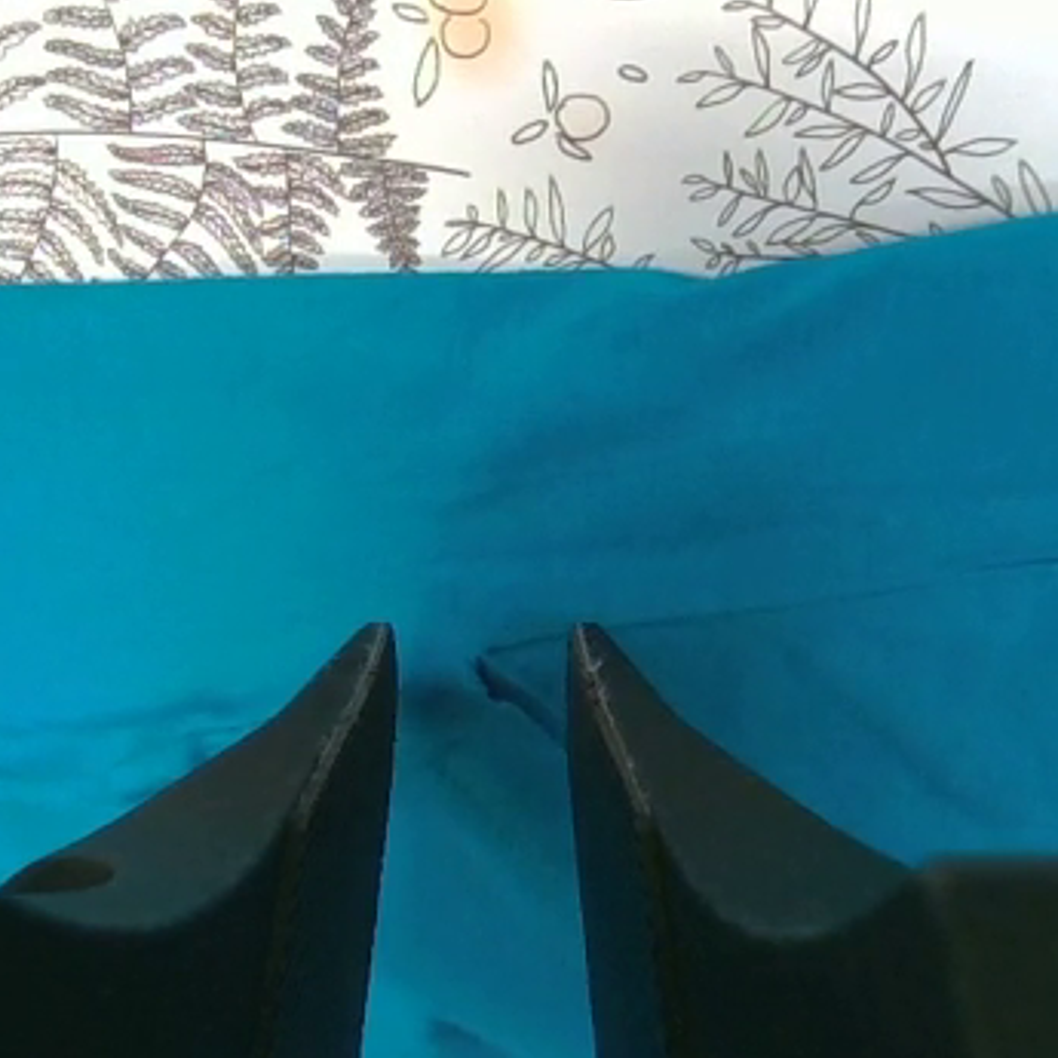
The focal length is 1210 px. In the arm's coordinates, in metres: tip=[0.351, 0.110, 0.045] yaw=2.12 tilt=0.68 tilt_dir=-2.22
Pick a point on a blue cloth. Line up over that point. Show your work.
Blue cloth: pixel (1035, 535)
Spot straight below the gripper: (531, 586)
Gap right in the image ≈ 0.066 m
Gap up in the image ≈ 0.014 m
Image right, in the arm's axes = (cos(yaw), sin(yaw)) = (cos(2.12), sin(2.12)) = (-0.522, 0.853)
Image up, in the arm's axes = (-sin(yaw), cos(yaw)) = (-0.853, -0.522)
Move = gap right × image right + gap up × image up = 0.066 × (-0.522, 0.853) + 0.014 × (-0.853, -0.522) = (-0.046, 0.049) m
Goal = tip + move = (0.351, 0.110) + (-0.046, 0.049) = (0.305, 0.159) m
Length of the move = √((-0.046)² + 0.049²) = 0.067 m
Lined up before moving (within 0.02 m)? 0.067 ≥ 0.02, so no
